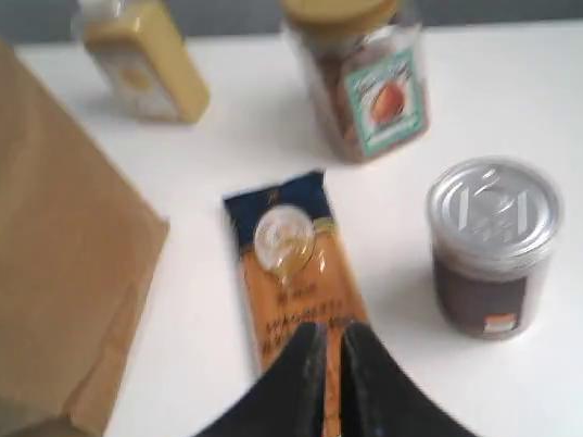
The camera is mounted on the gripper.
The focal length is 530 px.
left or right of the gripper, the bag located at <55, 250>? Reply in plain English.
To grasp the bag located at <55, 250>, the jaws have to slide left.

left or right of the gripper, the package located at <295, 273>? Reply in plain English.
To grasp the package located at <295, 273>, the jaws have to slide left.

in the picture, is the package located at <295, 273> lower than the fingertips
Nope.

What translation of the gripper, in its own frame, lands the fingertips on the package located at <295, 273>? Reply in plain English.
In the end effector's own frame, reaching the package located at <295, 273> takes a move of 0.9 inches left, 3.9 inches down and 11.2 inches forward.

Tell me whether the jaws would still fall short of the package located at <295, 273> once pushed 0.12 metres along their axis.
yep

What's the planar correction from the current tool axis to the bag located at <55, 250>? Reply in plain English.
To center the bag located at <55, 250> on the tool axis, the gripper moves 6.8 inches left and 2.2 inches down.

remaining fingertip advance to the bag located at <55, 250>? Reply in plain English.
Depth-wise, along the approach, the bag located at <55, 250> lies in front of the fingers by 8.9 inches.

